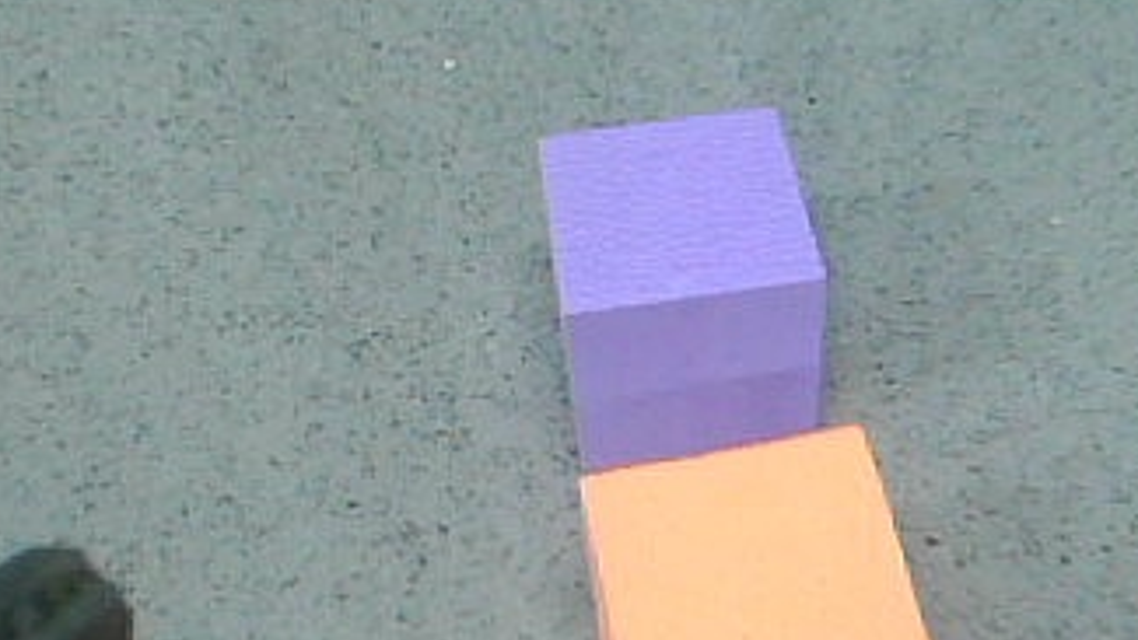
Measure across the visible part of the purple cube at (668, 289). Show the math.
Physical size ≈ 5.9 cm
Opposite edges: (563, 304), (823, 268)
Size in the image = √((823 - 563)² + (304 - 268)²) = 262 px
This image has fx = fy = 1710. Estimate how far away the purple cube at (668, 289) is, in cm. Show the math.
Depth = focal length × physical size / size in the image = 1710 × 5.9 / 262 = 38.5 cm
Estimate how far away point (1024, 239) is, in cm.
47.9
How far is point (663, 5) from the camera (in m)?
0.55
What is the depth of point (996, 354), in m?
0.45
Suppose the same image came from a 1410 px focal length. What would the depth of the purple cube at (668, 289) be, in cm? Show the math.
Depth = focal length × physical size / size in the image = 1410 × 5.9 / 262 = 31.8 cm
